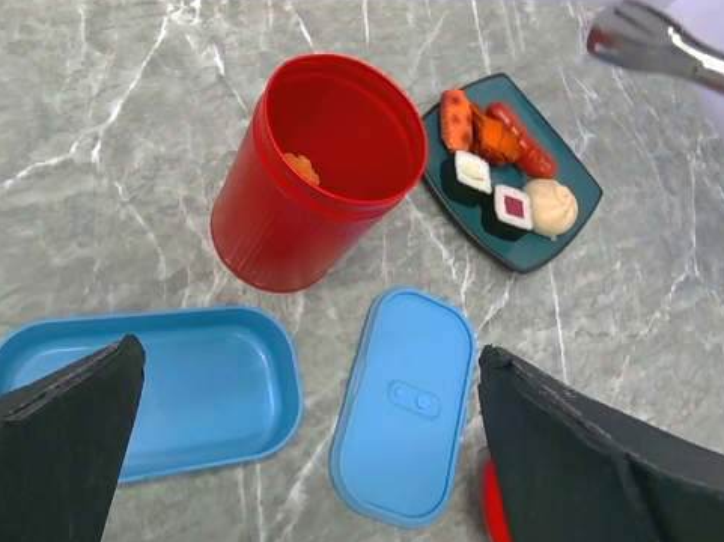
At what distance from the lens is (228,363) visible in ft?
1.373

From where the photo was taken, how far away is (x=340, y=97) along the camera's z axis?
15.93 inches

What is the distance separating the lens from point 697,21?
0.862 m

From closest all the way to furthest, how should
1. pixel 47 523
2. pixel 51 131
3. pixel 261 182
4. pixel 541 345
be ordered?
1. pixel 47 523
2. pixel 261 182
3. pixel 51 131
4. pixel 541 345

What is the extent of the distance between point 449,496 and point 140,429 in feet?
0.771

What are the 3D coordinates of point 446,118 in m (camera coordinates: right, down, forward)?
(0.079, -0.145, 0.567)

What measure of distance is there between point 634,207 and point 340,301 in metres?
0.396

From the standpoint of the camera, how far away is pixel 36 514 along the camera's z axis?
0.094 metres

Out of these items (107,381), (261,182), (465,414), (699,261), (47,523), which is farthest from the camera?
(699,261)

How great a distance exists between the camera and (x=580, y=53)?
2.463 feet

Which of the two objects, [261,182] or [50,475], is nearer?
[50,475]

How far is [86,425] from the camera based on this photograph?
11.3cm

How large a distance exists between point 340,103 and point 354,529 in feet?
0.990

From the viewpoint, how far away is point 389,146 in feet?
1.343

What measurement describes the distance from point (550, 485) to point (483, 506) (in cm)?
35.3

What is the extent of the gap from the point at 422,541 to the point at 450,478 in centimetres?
5.1

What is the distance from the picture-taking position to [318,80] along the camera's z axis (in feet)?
1.273

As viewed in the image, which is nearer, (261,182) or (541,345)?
(261,182)

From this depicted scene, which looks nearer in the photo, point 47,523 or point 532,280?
point 47,523

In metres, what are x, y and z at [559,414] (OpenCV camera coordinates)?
(0.033, 0.024, 0.099)

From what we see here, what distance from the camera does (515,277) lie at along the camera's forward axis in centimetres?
57.0

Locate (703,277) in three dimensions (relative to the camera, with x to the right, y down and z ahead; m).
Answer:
(0.391, 0.008, 0.690)

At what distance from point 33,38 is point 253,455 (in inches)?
14.38
